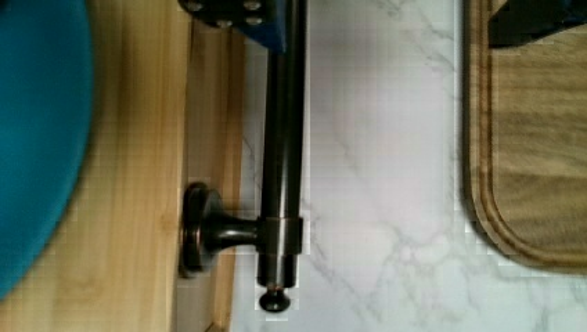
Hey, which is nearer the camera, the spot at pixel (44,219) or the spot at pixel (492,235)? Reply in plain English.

The spot at pixel (44,219) is nearer.

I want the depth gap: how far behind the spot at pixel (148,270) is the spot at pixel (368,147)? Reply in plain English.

By about 4.9 inches.

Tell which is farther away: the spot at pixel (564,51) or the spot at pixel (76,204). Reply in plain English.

The spot at pixel (564,51), I'd say.

